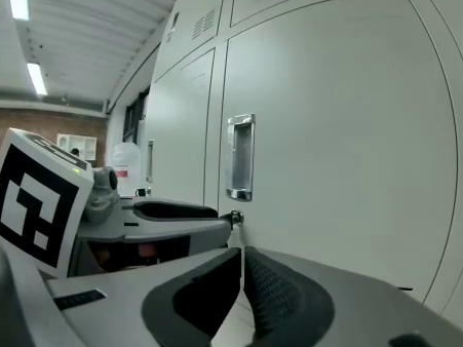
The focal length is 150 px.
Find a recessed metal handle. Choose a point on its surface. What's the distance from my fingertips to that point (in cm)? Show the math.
Where the fingertips would meet: pixel (232, 244), depth ≈ 10.7 cm
Recessed metal handle: pixel (240, 126), depth ≈ 19.6 cm
Ahead = object depth - fingertip depth = 19.6 - 10.7 = 8.9 cm
Right of the fingertips ≈ 0.5 cm
Down from the fingertips ≈ -11.1 cm
Distance = √(ahead² + right² + down²) = √(8.9² + 0.5² + (-11.1)²) = 14.2 cm
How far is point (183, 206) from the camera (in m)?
0.168
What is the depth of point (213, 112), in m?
0.228
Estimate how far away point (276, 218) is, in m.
0.166
